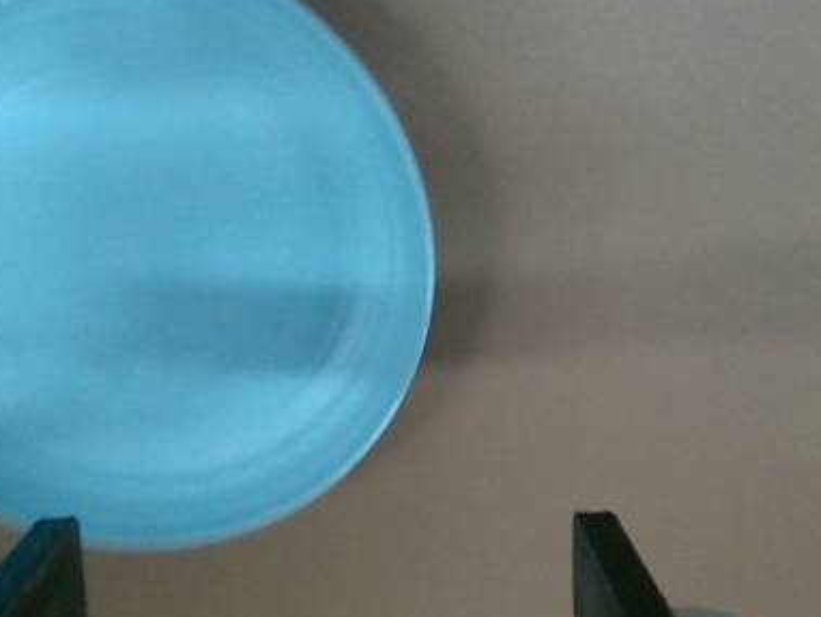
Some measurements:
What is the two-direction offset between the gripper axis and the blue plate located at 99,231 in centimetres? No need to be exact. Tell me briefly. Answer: The move is 8 cm left and 4 cm up.
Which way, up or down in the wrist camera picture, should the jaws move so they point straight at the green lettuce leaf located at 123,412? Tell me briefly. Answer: I'd need a view that shows the green lettuce leaf, and this one doesn't.
